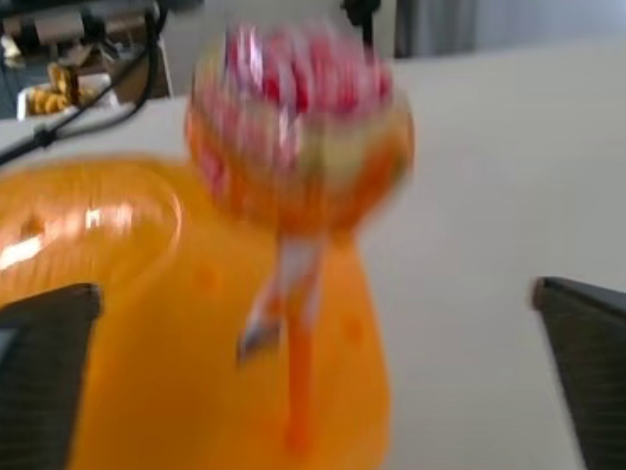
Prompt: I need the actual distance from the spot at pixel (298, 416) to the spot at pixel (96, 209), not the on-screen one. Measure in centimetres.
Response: Close to 7.0 centimetres.

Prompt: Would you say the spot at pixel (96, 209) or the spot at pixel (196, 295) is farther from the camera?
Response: My answer is the spot at pixel (96, 209).

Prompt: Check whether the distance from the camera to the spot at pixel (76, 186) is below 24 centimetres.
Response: Yes

